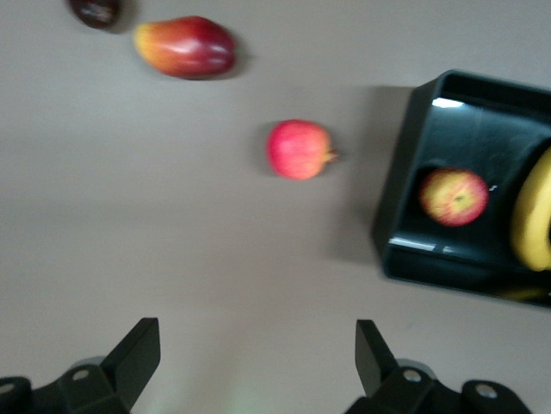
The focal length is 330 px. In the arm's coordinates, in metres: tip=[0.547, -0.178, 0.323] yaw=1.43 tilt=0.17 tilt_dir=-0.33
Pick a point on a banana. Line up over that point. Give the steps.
Banana: pixel (530, 219)
Spot straight below the gripper: (278, 195)
Gap right in the image ≈ 0.336 m
Gap up in the image ≈ -0.028 m
Image right, in the arm's axes = (cos(yaw), sin(yaw)) = (cos(1.43), sin(1.43)) = (0.140, 0.990)
Image up, in the arm's axes = (-sin(yaw), cos(yaw)) = (-0.990, 0.140)
Move = gap right * image right + gap up * image up = 0.336 * (0.140, 0.990) + (-0.028) * (-0.990, 0.140) = (0.075, 0.329) m
Goal = tip + move = (0.547, -0.178) + (0.075, 0.329) = (0.622, 0.151) m
Distance to move = sqrt(0.075^2 + 0.329^2) = 0.337 m
Lined up already (within 0.02 m)? 0.337 >= 0.02, so no
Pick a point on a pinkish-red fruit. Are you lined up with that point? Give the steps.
Pinkish-red fruit: pixel (299, 151)
Spot straight below the gripper: (278, 195)
Gap right in the image ≈ 0.029 m
Gap up in the image ≈ 0.069 m
Image right, in the arm's axes = (cos(yaw), sin(yaw)) = (cos(1.43), sin(1.43)) = (0.140, 0.990)
Image up, in the arm's axes = (-sin(yaw), cos(yaw)) = (-0.990, 0.140)
Move = gap right * image right + gap up * image up = 0.029 * (0.140, 0.990) + 0.069 * (-0.990, 0.140) = (-0.064, 0.038) m
Goal = tip + move = (0.547, -0.178) + (-0.064, 0.038) = (0.483, -0.140) m
Distance to move = sqrt((-0.064)^2 + 0.038^2) = 0.074 m
Lined up (within 0.02 m)? 0.074 >= 0.02, so no
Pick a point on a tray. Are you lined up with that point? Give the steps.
Tray: pixel (480, 124)
Spot straight below the gripper: (278, 195)
Gap right in the image ≈ 0.277 m
Gap up in the image ≈ 0.095 m
Image right, in the arm's axes = (cos(yaw), sin(yaw)) = (cos(1.43), sin(1.43)) = (0.140, 0.990)
Image up, in the arm's axes = (-sin(yaw), cos(yaw)) = (-0.990, 0.140)
Move = gap right * image right + gap up * image up = 0.277 * (0.140, 0.990) + 0.095 * (-0.990, 0.140) = (-0.055, 0.288) m
Goal = tip + move = (0.547, -0.178) + (-0.055, 0.288) = (0.492, 0.110) m
Distance to move = sqrt((-0.055)^2 + 0.288^2) = 0.293 m
Lined up (within 0.02 m)? 0.293 >= 0.02, so no
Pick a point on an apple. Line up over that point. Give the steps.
Apple: pixel (454, 194)
Spot straight below the gripper: (278, 195)
Gap right in the image ≈ 0.219 m
Gap up in the image ≈ 0.013 m
Image right, in the arm's axes = (cos(yaw), sin(yaw)) = (cos(1.43), sin(1.43)) = (0.140, 0.990)
Image up, in the arm's axes = (-sin(yaw), cos(yaw)) = (-0.990, 0.140)
Move = gap right * image right + gap up * image up = 0.219 * (0.140, 0.990) + 0.013 * (-0.990, 0.140) = (0.018, 0.219) m
Goal = tip + move = (0.547, -0.178) + (0.018, 0.219) = (0.565, 0.041) m
Distance to move = sqrt(0.018^2 + 0.219^2) = 0.220 m
Lined up already (within 0.02 m)? 0.220 >= 0.02, so no
